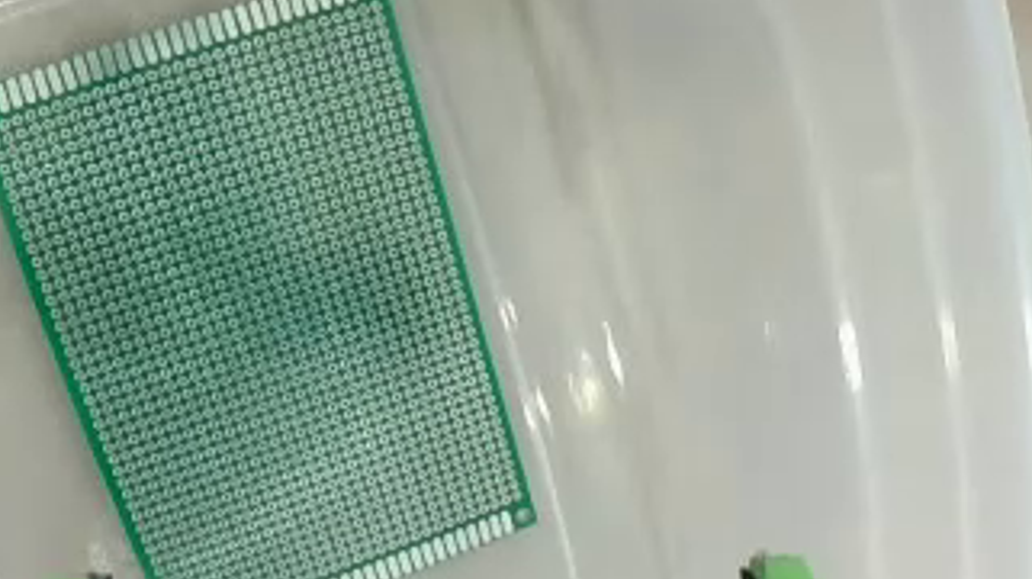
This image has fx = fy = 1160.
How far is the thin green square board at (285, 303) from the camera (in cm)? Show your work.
Actual size: about 7.9 cm
Edge pixels: (65, 377), (458, 245)
Size in the image = sqrt((458 - 65)^2 + (377 - 245)^2) = 415 px
Depth = focal length * actual size / size in the image = 1160 * 7.9 / 415 = 22.1 cm
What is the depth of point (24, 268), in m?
0.203
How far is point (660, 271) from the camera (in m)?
0.240
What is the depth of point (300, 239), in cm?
21.5
